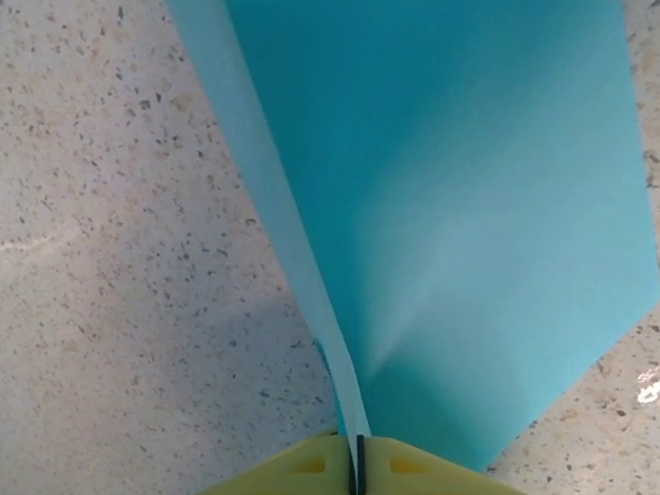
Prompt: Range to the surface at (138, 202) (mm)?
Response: 216

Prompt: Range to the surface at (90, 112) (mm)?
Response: 205

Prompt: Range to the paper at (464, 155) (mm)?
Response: 131

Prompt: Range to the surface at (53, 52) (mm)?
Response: 200

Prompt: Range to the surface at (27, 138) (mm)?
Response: 233

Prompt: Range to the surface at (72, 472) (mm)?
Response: 421

